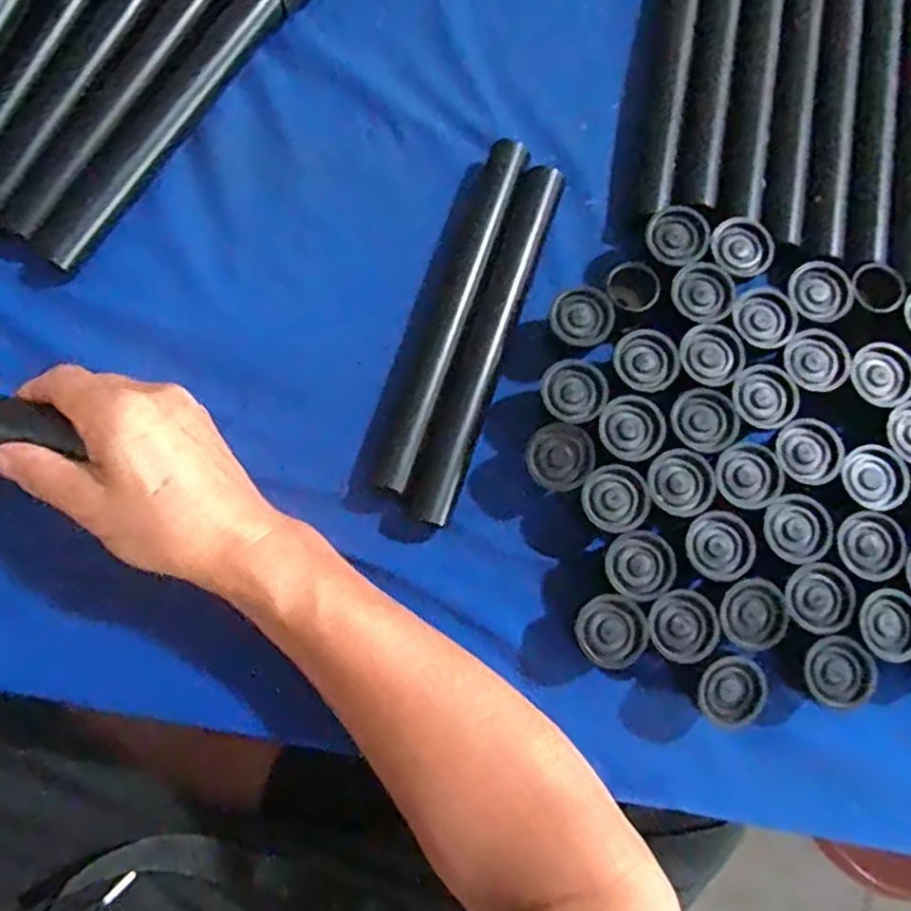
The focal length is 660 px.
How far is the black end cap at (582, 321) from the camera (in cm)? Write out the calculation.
Opposite edges: (548, 317), (615, 317)
Actual span ~ 3.8 cm
Span in the image = 615 - 548 = 67 px
Distance from the camera = focal length * actual span / span in the image = 660 * 3.8 / 67 = 37.4 cm
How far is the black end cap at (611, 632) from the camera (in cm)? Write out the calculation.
Opposite edges: (613, 594), (613, 671)
Actual span ~ 4.0 cm
Span in the image = 671 - 594 = 77 px
Distance from the camera = focal length * actual span / span in the image = 660 * 4.0 / 77 = 34.3 cm
